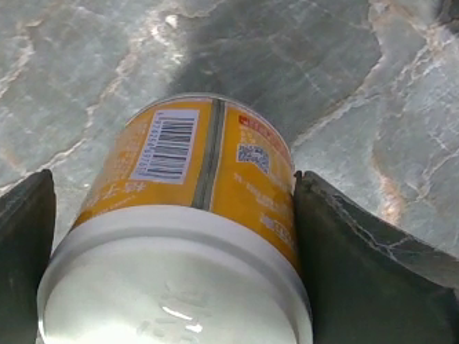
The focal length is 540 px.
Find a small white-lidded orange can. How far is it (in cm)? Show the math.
Location: (181, 308)
Opposite edges: (85, 201), (311, 326)
Span in pixels = √((311 - 85)² + (326 - 201)²) = 258 px
Physical span ≈ 5.8 cm
Depth = focal length × physical span / span in pixels = 540 × 5.8 / 258 = 12.1 cm
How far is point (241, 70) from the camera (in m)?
0.202
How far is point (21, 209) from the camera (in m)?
0.116
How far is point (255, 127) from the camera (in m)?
0.154
